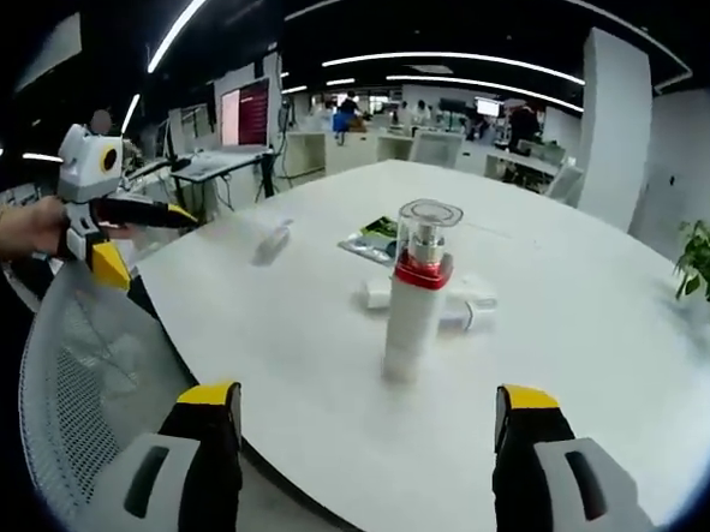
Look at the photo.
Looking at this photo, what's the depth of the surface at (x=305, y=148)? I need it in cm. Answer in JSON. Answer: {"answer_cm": 352.4}
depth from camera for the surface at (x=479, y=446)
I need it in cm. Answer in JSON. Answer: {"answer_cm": 16.4}
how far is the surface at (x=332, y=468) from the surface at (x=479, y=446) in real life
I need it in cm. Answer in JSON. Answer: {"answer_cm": 13.1}
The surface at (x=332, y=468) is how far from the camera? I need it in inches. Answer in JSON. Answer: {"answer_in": 6.2}
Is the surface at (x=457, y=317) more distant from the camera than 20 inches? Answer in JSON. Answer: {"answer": false}
